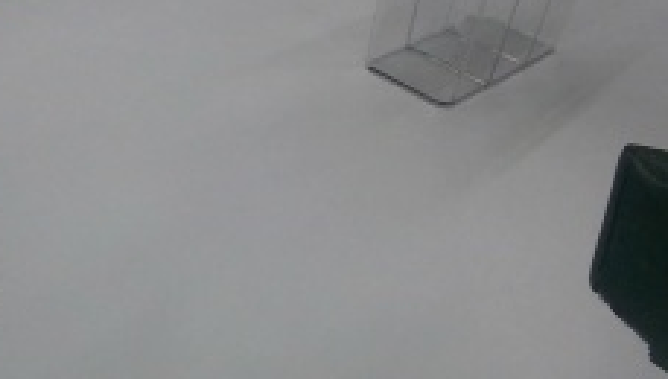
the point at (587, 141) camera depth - 34.7 centimeters
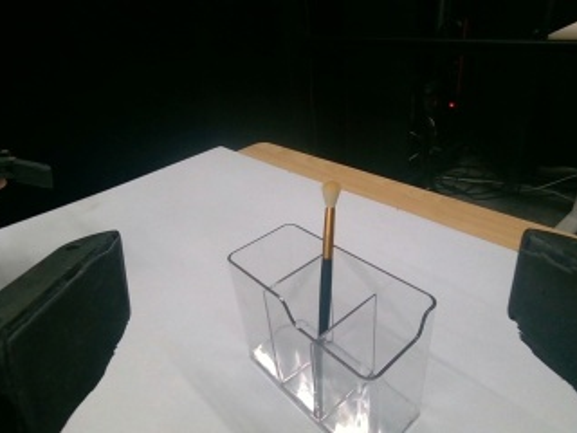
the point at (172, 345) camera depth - 33.9 centimeters
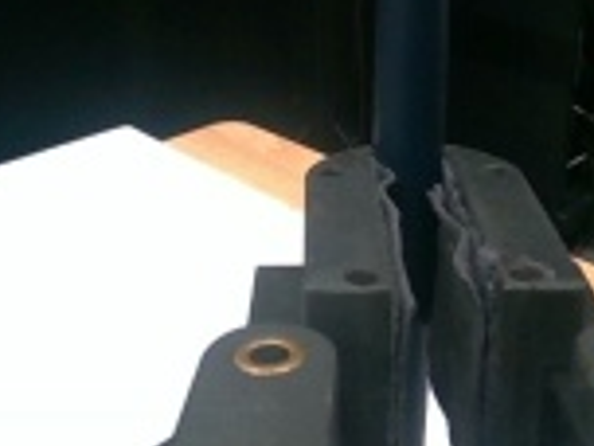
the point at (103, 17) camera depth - 122.4 centimeters
